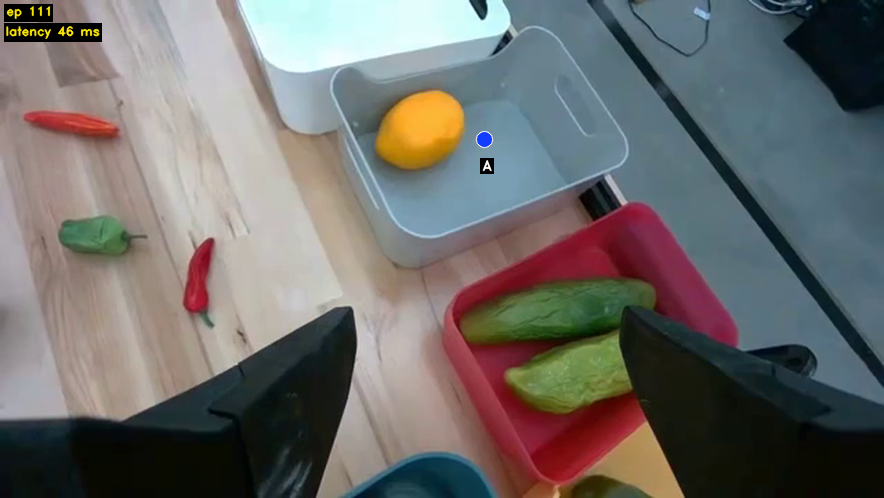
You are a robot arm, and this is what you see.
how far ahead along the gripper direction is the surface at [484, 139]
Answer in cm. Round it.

Moving straight along its axis, the tool tip reaches the level of the surface at [484, 139] after 32 centimeters.

